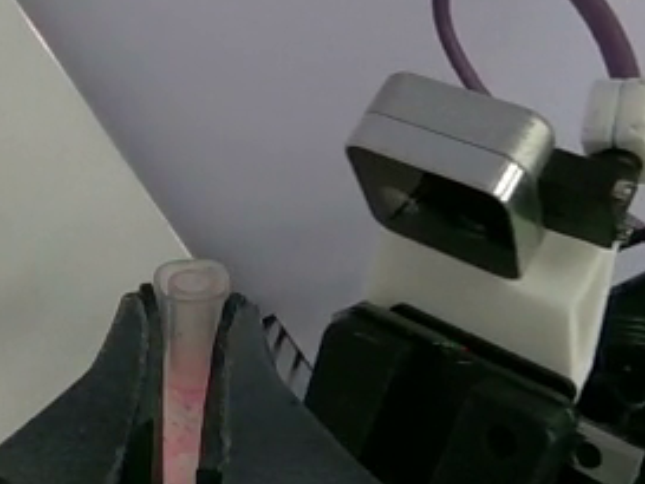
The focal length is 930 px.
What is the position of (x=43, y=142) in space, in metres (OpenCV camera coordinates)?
(-0.212, -0.075, 0.686)

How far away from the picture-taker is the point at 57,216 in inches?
26.04

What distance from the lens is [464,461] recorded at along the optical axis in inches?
8.19

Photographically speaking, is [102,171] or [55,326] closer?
[55,326]

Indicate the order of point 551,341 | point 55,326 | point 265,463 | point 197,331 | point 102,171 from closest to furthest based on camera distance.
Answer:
point 265,463 < point 197,331 < point 551,341 < point 55,326 < point 102,171

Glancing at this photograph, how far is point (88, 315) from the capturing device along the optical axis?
644 mm

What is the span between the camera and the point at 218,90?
0.803 metres

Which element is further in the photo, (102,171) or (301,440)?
(102,171)

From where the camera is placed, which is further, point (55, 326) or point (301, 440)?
point (55, 326)

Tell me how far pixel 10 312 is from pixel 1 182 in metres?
0.099

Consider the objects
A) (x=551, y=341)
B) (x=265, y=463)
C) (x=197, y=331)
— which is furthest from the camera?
(x=551, y=341)

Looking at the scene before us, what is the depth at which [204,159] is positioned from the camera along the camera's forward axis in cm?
83.2

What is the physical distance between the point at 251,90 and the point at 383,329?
596 millimetres

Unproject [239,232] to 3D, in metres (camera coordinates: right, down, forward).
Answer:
(-0.078, -0.009, 0.859)

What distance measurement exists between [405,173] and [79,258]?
49.8 cm

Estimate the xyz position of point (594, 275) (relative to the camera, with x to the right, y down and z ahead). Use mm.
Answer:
(62, 7, 220)

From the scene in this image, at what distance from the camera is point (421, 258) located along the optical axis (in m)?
0.236

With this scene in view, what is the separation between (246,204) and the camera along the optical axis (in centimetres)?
84.4

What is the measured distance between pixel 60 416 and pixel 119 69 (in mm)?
751

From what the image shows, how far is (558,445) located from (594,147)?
6.5cm

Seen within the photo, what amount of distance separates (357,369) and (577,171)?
67 mm

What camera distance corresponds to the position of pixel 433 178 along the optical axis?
0.203 meters

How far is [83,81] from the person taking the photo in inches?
32.21
